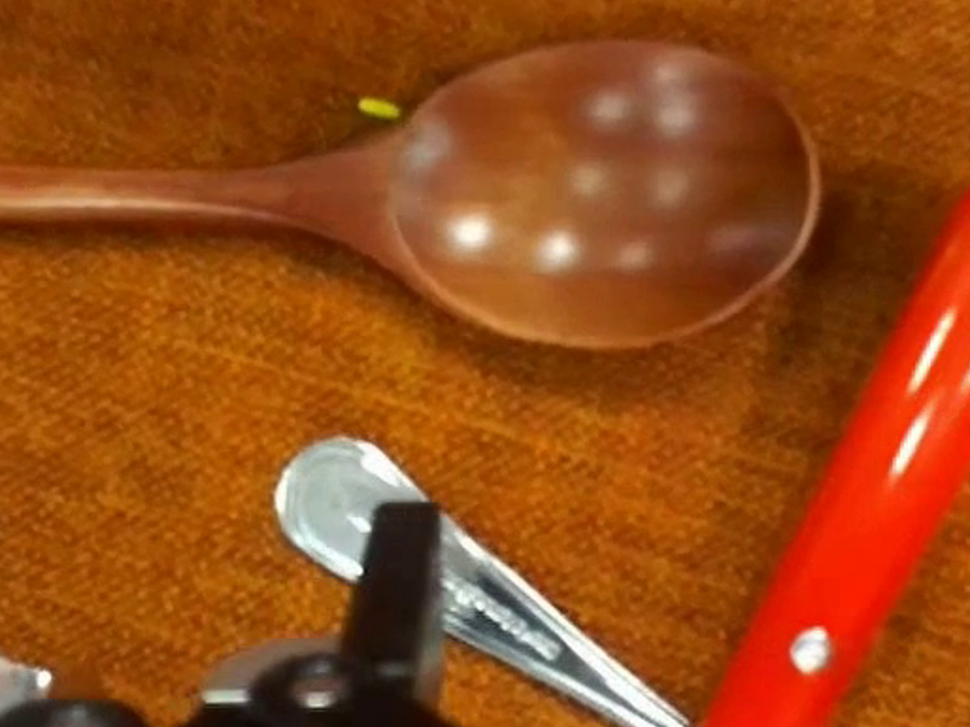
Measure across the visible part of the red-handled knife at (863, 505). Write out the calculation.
Actual size ≈ 1.5 cm
Edge pixels: (821, 482), (929, 541)
Size in pixels = sqrt((929 - 821)^2 + (541 - 482)^2) = 123 px
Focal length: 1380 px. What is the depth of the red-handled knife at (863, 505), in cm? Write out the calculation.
Depth = focal length * actual size / size in pixels = 1380 * 1.5 / 123 = 16.8 cm
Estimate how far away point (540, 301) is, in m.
0.180
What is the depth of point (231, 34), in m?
0.198
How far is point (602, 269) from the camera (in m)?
0.177
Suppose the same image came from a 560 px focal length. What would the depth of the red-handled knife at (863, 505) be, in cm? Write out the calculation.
Depth = focal length * actual size / size in pixels = 560 * 1.5 / 123 = 6.8 cm
